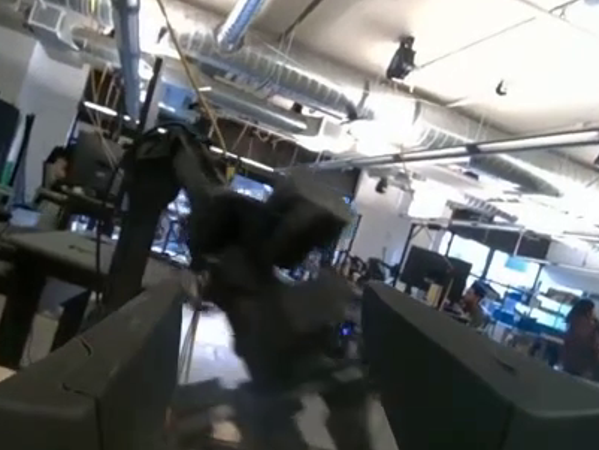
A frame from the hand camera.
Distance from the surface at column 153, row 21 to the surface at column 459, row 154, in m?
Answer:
They're about 3.080 metres apart.
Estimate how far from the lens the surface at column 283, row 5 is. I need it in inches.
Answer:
It's roughly 154.3 inches from the lens.
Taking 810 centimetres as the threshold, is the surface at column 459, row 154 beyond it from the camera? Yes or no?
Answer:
no
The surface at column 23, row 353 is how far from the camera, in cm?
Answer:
Somewhere near 108.9 centimetres.
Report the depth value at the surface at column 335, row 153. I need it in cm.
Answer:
555.5 centimetres.
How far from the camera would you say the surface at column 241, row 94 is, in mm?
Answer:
Estimated at 5248 millimetres.
